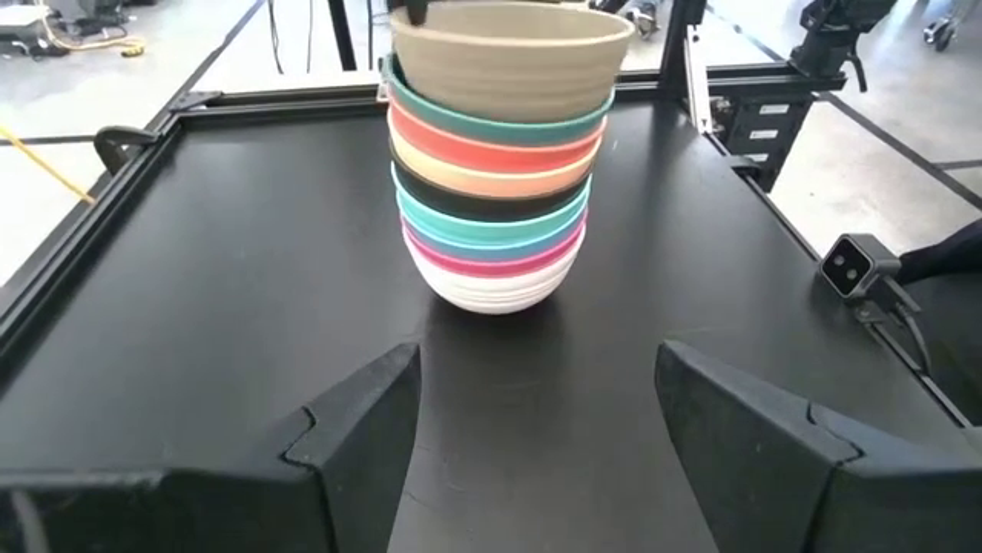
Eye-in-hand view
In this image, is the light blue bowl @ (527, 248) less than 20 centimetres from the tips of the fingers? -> No.
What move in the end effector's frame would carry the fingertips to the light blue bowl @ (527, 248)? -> Right: 1 centimetre, then down: 4 centimetres, then forward: 24 centimetres.
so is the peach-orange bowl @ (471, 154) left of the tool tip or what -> Yes.
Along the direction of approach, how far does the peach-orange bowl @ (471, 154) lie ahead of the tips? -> 20 centimetres.
